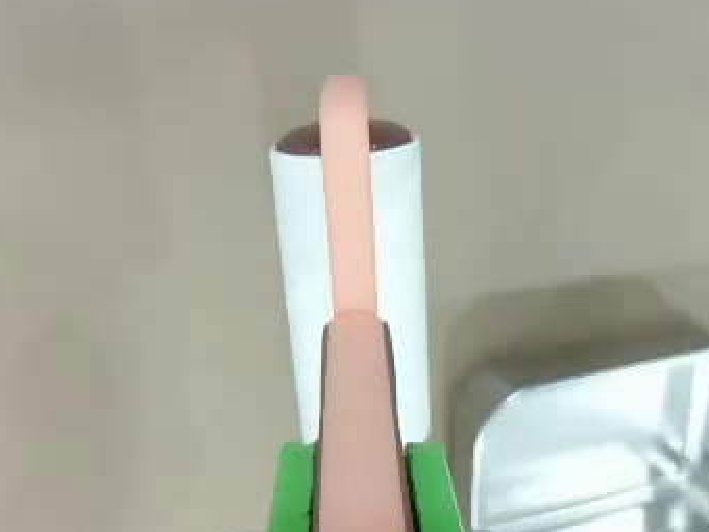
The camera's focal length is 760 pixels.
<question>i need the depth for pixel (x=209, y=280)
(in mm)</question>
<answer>Roughly 340 mm.</answer>
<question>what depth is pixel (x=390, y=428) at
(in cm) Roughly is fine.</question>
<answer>It's roughly 14 cm from the lens.</answer>
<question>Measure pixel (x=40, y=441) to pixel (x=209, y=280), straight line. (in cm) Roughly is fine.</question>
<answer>Somewhere around 12 cm.</answer>
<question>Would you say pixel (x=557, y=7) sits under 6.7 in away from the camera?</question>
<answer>no</answer>
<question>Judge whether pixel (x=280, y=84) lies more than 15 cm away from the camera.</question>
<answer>yes</answer>
